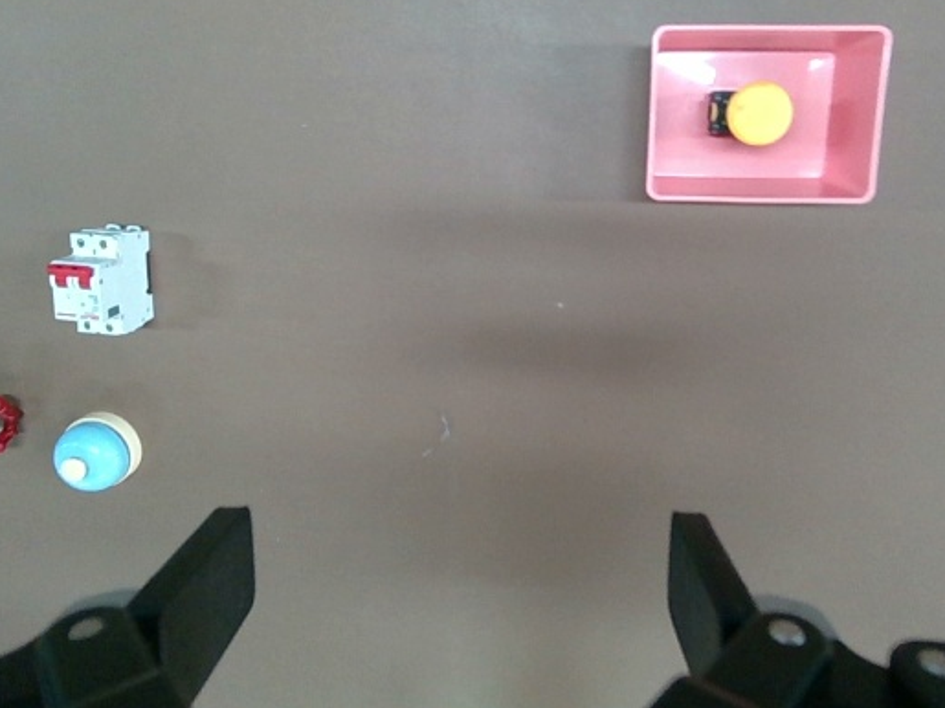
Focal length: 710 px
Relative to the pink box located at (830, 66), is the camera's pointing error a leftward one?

yes

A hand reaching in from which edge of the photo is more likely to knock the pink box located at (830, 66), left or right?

right

